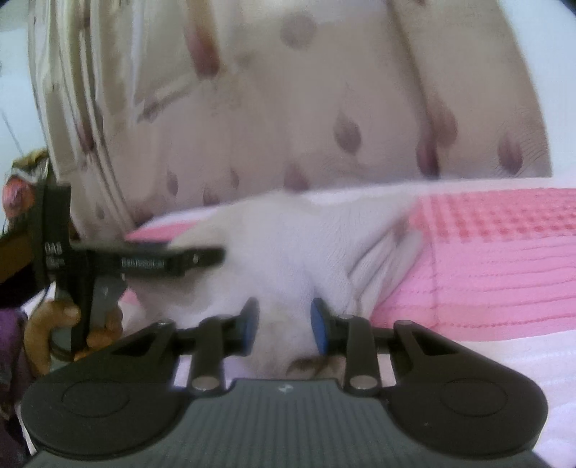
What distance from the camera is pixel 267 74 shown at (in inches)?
17.97

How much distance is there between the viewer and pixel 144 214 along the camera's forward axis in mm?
780

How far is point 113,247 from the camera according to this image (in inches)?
6.75

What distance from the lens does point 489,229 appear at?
238 mm

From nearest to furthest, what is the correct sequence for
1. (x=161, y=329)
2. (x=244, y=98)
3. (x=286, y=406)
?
(x=286, y=406) < (x=161, y=329) < (x=244, y=98)

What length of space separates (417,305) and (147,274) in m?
0.211

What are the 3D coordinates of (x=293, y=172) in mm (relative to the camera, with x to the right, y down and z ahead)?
(22, -127, 554)

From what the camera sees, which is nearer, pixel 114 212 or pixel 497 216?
pixel 497 216

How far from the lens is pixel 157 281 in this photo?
17.9cm

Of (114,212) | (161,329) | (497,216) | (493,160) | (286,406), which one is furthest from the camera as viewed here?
(114,212)

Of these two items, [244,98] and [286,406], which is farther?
[244,98]

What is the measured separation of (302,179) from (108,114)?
1.984ft

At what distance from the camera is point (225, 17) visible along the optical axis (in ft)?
1.319

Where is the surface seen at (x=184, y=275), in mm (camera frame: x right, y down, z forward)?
(-70, 30, 177)

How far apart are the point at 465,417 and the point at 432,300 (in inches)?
6.89

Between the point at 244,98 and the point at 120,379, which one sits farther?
the point at 244,98

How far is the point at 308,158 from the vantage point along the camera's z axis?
52.3 centimetres

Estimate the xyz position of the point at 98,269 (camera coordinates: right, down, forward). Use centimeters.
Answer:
(-14.4, 2.9, 16.8)

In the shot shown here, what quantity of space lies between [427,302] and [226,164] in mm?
529

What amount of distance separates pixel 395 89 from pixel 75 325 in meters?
0.540

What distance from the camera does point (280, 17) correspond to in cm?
37.7

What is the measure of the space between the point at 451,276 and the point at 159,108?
2.366 feet

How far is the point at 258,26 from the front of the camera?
1.314ft
